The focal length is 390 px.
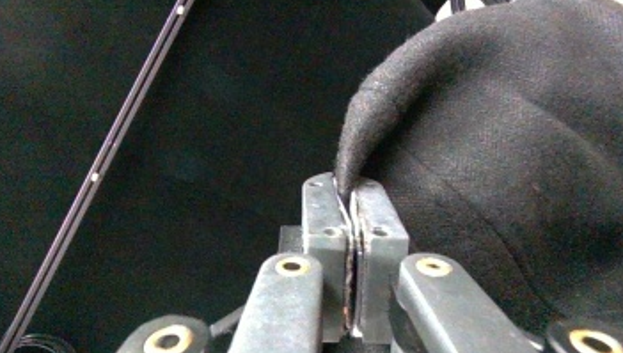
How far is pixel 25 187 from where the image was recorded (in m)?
1.06

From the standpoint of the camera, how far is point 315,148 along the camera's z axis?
136.3cm

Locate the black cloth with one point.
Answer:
(542, 146)

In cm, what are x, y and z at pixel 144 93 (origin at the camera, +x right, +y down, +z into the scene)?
(-47.5, -23.8, 109.1)

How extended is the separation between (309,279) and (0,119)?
4.158ft

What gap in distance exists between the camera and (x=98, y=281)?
1201 mm

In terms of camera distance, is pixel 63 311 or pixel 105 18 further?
pixel 63 311

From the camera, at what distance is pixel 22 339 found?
1151 millimetres

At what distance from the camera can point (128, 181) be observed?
3.820ft

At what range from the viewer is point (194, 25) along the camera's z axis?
3.736ft

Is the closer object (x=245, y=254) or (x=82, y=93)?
(x=82, y=93)

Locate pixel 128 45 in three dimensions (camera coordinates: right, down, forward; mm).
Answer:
(-517, -371, 1080)

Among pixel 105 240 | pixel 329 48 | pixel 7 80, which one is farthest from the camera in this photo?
pixel 329 48

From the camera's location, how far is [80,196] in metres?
1.08

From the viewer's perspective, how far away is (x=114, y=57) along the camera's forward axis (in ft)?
3.52

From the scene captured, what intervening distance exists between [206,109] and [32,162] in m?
0.51

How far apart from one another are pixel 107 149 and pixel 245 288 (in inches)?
26.10

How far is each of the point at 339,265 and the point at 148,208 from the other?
1234 mm
